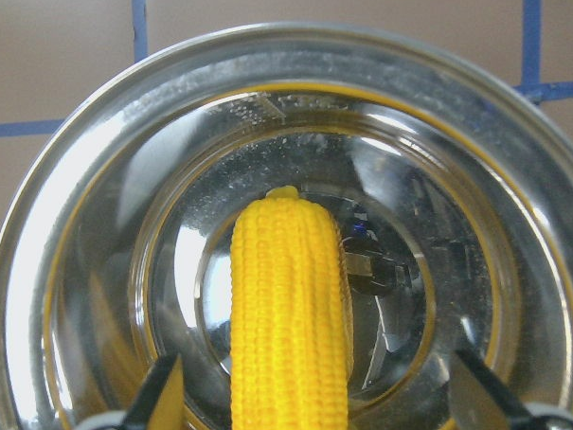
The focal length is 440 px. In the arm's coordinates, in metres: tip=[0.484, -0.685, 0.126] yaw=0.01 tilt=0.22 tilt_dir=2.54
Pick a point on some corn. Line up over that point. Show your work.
Corn: pixel (292, 307)
Spot straight below the gripper: (317, 351)
Offset right in the picture ≈ -0.010 m
Offset up in the picture ≈ 0.016 m
Picture right, in the arm's axes = (cos(yaw), sin(yaw)) = (cos(0.01), sin(0.01)) = (1.000, 0.010)
Picture up, in the arm's axes = (-sin(yaw), cos(yaw)) = (-0.010, 1.000)
Move = offset right × picture right + offset up × picture up = -0.010 × (1.000, 0.010) + 0.016 × (-0.010, 1.000) = (-0.010, 0.016) m
Target = tip + move = (0.484, -0.685) + (-0.010, 0.016) = (0.474, -0.669) m
Distance to move = √((-0.010)² + 0.016²) = 0.019 m
Lined up before the move (within 0.02 m)? 0.019 < 0.02, so yes
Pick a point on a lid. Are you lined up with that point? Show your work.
Lid: pixel (445, 179)
Spot straight below the gripper: (317, 351)
Offset right in the picture ≈ 0.057 m
Offset up in the picture ≈ 0.068 m
Picture right, in the arm's axes = (cos(yaw), sin(yaw)) = (cos(0.01), sin(0.01)) = (1.000, 0.010)
Picture up, in the arm's axes = (-sin(yaw), cos(yaw)) = (-0.010, 1.000)
Move = offset right × picture right + offset up × picture up = 0.057 × (1.000, 0.010) + 0.068 × (-0.010, 1.000) = (0.056, 0.069) m
Target = tip + move = (0.484, -0.685) + (0.056, 0.069) = (0.540, -0.616) m
Distance to move = √(0.056² + 0.069²) = 0.089 m
Lined up (within 0.02 m)? 0.089 ≥ 0.02, so no
